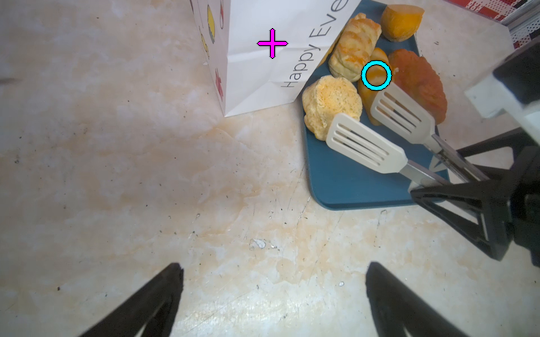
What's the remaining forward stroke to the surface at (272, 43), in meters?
around 0.132 m
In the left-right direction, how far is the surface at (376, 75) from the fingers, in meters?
right: 0.166 m
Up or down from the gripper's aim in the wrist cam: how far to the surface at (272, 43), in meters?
up: 0.103 m
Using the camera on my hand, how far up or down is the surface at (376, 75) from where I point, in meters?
up: 0.072 m
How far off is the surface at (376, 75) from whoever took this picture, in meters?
around 0.303 m
